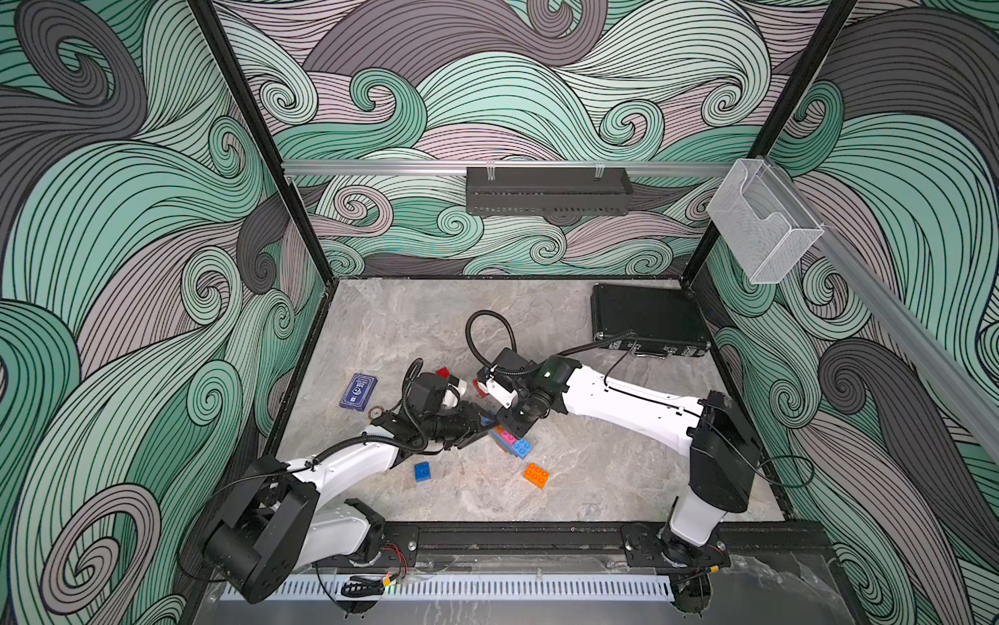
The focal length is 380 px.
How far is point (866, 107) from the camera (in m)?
0.698
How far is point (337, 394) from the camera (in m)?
0.967
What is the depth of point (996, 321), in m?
0.514
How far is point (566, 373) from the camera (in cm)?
58.1
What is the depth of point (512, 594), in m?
0.706
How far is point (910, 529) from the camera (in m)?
0.620
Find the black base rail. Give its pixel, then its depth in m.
(456, 542), 0.771 m
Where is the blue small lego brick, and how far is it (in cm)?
(423, 473), 83.5 cm
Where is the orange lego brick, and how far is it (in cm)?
(533, 473), 82.8 cm
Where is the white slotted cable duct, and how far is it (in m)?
(606, 585), 0.715 m
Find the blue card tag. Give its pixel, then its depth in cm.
(357, 395), 94.5 cm
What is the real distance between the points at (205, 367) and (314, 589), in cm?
47.6
